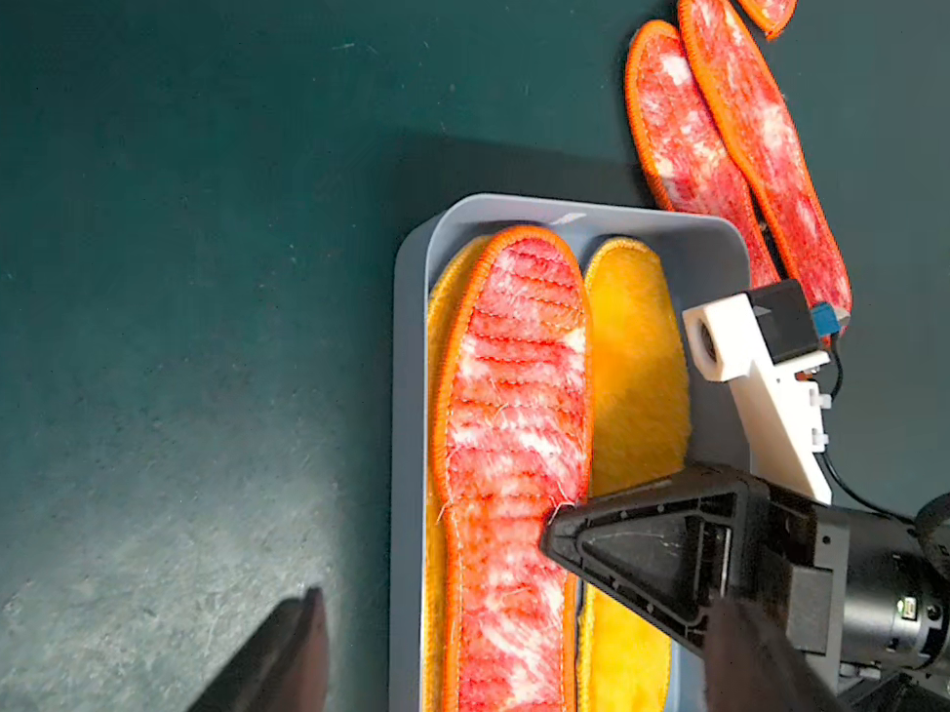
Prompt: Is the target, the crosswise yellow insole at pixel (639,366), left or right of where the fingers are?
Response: right

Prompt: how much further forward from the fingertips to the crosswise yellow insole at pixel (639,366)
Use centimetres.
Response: 20.9 cm

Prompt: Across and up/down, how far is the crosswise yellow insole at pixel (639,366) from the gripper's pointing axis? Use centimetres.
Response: right by 5.9 cm, then down by 10.0 cm

